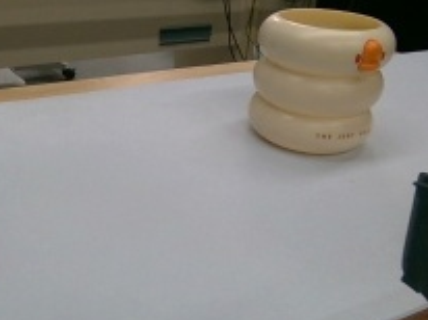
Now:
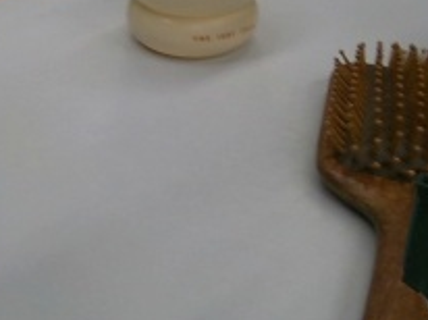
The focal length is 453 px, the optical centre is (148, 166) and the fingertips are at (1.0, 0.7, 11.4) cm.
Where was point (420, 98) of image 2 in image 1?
out of view
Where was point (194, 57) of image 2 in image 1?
[311, 152]
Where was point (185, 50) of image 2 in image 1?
[305, 146]
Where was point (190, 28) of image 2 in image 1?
[311, 126]
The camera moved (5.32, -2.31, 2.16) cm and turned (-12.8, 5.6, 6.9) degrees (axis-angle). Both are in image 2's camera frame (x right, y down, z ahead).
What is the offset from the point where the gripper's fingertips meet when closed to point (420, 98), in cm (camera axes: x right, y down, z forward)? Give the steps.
Same point in image 1: out of view, so can't triangulate
Estimated depth ~ 24.5 cm
Right of the camera ~ 14.9 cm
Down from the camera ~ -3.7 cm
Offset = (right, down, depth) - fingertips = (14.9, -3.7, 24.5) - (1.0, 0.7, 11.4) = (13.9, -4.4, 13.1) cm
If I closed now, would that point be between the fingertips? no
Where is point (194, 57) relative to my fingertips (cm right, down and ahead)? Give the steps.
Same point in image 1: (311, 152)
Lens distortion: small
Without the rotation = (311, 152) rotated by (12.8, -5.6, -6.9) degrees = (258, 33)
Shift in x = 258 - 194 = 64 px
Pixels from centre = 258 - 148 = 110 px
Depth = (focal length * move right - pixels from centre * move ahead) / shift = (453 * 5.32 - 110 * 2.16) / 64 = (2409.96 - 237.6) / 64 = 2172.36 / 64 = 33.9 cm
Right of the camera = (x - centre x) * depth / focal length = (194 - 148) * 33.9 / 453 = 3.4 cm
Down from the camera = (y - centre y) * depth / focal length = (57 - 166) * 33.9 / 453 = -8.2 cm
Offset = (right, down, depth) - fingertips = (3.4, -8.2, 33.9) - (1.0, 0.7, 11.4) = (2.4, -8.9, 22.5) cm
If I closed now, would that point be between the fingertips? no
